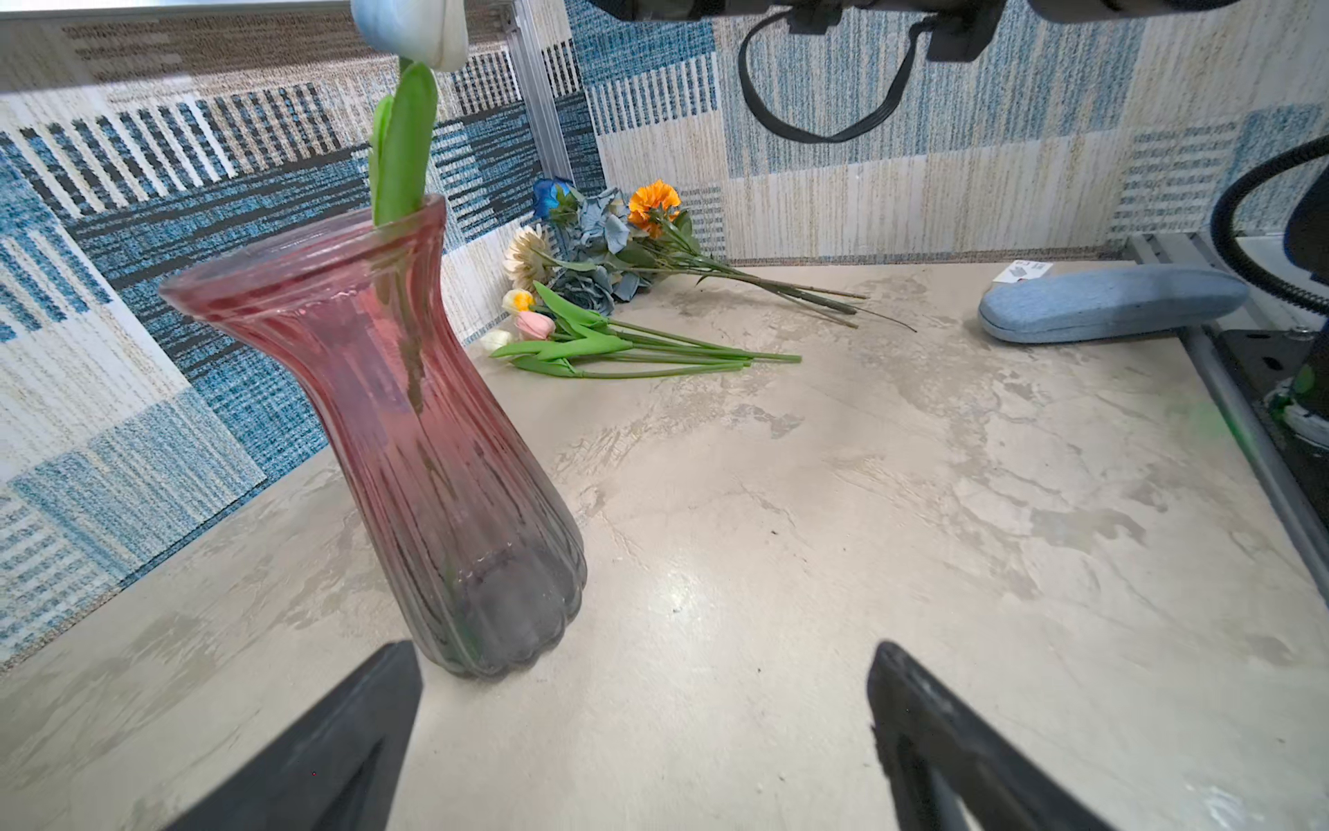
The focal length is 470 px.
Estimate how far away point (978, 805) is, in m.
0.068
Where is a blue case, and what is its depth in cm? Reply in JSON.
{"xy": [1142, 298], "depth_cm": 34.4}
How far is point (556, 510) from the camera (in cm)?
25.8
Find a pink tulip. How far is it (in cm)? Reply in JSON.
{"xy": [533, 324], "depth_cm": 54.1}
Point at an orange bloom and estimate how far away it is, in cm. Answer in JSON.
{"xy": [657, 194], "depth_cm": 60.6}
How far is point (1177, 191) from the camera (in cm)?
45.2
